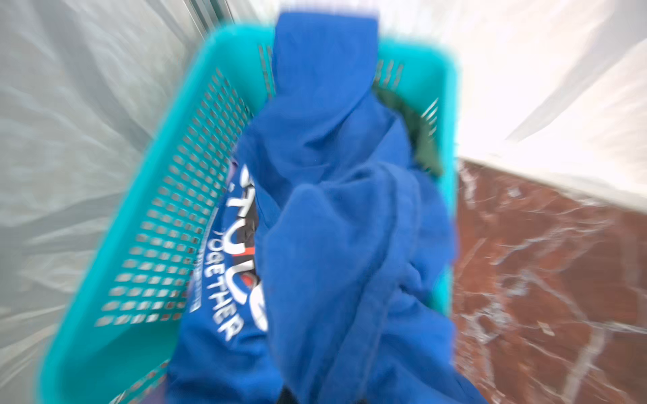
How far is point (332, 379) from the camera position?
6.3 centimetres

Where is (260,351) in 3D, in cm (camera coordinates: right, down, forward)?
(-4.3, 9.8, 15.8)

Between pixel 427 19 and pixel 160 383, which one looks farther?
pixel 427 19

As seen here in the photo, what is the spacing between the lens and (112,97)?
8.65 inches

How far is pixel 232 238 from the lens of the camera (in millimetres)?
201

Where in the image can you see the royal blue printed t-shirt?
(333, 245)

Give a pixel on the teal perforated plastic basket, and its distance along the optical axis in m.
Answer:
(167, 195), 0.218 m

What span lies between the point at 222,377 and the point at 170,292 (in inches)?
4.71

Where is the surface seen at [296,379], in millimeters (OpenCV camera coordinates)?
(-9, 56, 77)

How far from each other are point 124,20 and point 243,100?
12.3 centimetres

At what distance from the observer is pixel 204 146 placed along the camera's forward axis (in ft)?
0.823

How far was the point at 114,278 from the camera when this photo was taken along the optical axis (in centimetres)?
18.2

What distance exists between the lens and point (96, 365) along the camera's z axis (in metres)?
0.171

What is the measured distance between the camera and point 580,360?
0.222 metres

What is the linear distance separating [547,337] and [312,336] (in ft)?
0.937

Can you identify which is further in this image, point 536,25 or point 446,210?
point 536,25

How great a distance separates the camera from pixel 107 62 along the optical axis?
20.7cm

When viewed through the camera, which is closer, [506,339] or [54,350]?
[54,350]

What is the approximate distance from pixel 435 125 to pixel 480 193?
0.429 feet
